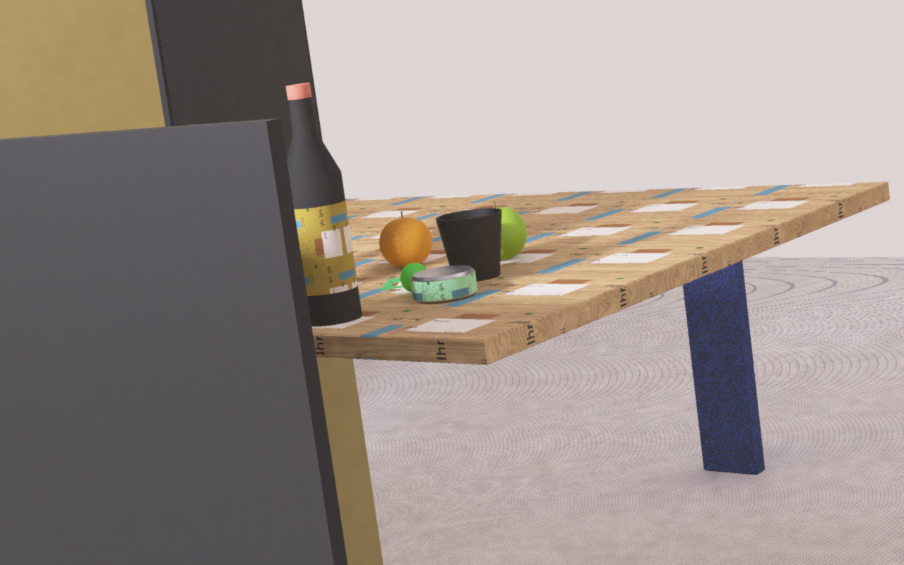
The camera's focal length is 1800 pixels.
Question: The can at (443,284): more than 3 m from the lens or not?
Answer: Nope.

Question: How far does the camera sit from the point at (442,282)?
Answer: 2.29 m.

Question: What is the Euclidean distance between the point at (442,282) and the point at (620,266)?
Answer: 0.26 m.

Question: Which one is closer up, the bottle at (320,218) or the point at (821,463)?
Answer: The bottle at (320,218).

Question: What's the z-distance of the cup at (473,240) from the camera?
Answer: 2.40 m.

